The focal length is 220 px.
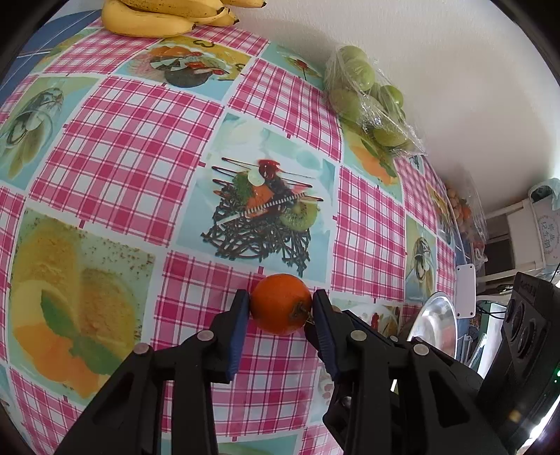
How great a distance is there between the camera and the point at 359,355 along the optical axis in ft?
0.23

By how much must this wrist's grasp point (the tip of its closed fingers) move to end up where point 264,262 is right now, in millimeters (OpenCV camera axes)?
(-10, -20, 15)

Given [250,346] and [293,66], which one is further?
[293,66]

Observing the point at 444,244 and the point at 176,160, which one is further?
the point at 444,244

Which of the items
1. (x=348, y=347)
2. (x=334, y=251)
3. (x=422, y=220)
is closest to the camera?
(x=348, y=347)

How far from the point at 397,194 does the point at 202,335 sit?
27.9 cm

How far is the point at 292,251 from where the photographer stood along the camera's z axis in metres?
0.16

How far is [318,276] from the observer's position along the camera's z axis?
165mm

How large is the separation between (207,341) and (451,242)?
490mm

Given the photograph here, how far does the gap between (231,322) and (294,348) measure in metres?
0.07

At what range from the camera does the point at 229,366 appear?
0.07m

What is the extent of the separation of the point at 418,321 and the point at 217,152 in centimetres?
24.0

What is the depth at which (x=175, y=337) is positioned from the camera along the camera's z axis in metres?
0.11

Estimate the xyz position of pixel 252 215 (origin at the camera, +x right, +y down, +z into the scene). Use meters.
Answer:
(-0.018, -0.018, 0.149)

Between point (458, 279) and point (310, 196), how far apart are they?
1.382 feet

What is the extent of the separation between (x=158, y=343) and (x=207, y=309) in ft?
0.13

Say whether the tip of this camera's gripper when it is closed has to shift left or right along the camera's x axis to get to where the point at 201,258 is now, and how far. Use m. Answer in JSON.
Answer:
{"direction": "left", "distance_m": 0.048}

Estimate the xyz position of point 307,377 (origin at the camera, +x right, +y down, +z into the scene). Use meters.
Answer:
(0.022, 0.107, 0.142)

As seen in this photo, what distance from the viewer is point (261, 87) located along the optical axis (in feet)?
0.59

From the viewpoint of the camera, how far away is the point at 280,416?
12.3cm

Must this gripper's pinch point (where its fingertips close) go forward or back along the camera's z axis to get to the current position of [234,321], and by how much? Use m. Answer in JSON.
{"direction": "back", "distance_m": 0.039}

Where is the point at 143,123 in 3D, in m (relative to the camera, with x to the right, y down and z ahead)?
(-0.100, -0.086, 0.118)

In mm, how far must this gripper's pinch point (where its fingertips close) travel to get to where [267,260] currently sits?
28

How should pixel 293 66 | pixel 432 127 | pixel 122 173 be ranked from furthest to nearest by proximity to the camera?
pixel 432 127 → pixel 293 66 → pixel 122 173

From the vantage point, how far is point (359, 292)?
7.24 inches

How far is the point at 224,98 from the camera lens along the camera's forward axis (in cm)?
15.5

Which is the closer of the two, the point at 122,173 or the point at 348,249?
the point at 122,173
